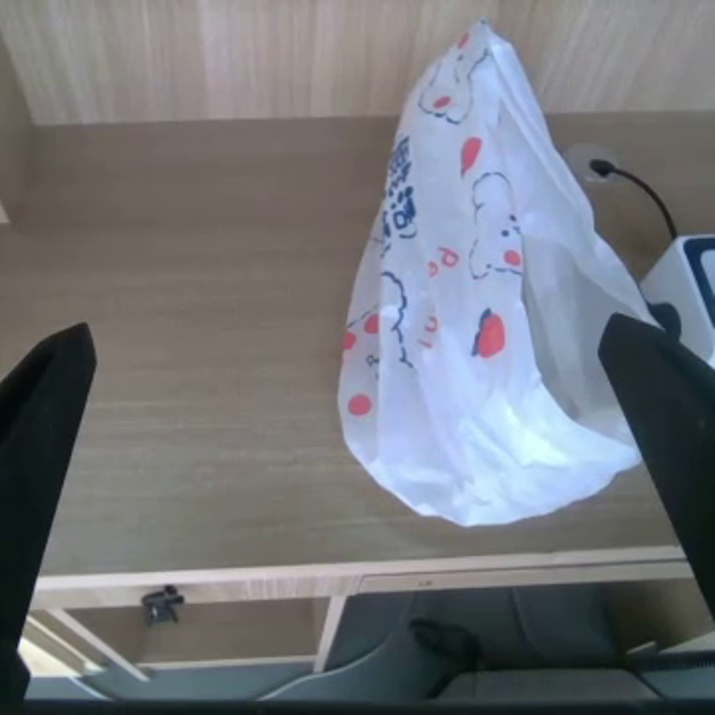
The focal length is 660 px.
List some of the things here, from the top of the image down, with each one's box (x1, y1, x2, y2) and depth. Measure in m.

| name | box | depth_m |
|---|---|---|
| white plastic bag | [340, 22, 649, 526] | 0.387 |
| black cable | [409, 618, 485, 699] | 1.082 |

